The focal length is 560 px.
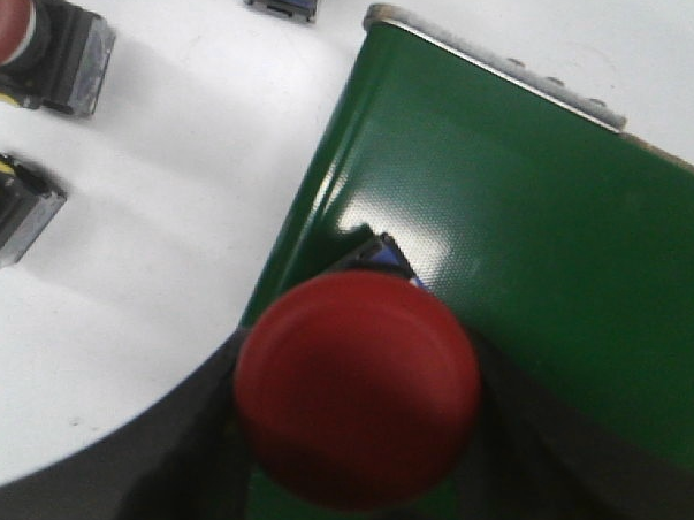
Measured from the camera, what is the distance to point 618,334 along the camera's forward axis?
0.172 m

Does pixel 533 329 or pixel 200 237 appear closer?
pixel 533 329

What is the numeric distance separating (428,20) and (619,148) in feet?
0.328

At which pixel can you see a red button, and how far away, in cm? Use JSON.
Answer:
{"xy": [357, 387], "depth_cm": 9.5}

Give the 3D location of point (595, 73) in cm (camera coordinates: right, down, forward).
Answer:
(10.4, -7.8, 23.3)

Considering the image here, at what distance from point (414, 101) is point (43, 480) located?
0.128 meters

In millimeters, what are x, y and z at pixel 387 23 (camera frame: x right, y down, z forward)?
(11, -67, 157)

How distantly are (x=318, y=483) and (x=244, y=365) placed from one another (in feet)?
0.076

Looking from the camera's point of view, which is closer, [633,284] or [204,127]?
[633,284]

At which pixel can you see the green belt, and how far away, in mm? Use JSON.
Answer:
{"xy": [539, 261], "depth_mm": 168}

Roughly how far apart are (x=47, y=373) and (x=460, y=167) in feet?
0.591

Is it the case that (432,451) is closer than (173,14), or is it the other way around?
(432,451)

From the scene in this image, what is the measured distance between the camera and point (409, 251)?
0.541 ft

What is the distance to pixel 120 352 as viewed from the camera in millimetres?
230

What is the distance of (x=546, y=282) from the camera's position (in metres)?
0.168

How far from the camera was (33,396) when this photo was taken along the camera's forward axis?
9.04 inches

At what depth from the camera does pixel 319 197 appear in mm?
163

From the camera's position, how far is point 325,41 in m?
0.223

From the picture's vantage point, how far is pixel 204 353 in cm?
23.3
